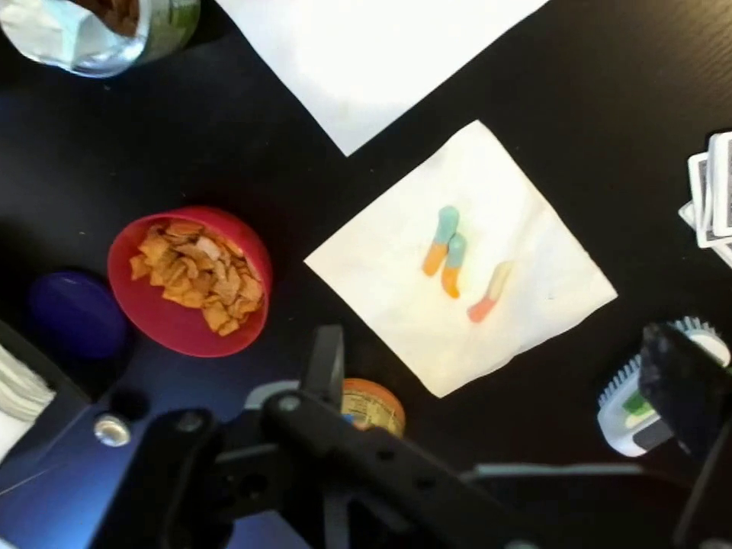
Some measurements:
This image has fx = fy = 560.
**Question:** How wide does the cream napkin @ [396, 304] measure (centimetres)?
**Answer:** 17.1 cm.

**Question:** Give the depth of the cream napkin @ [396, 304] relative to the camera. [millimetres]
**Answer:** 437 mm.

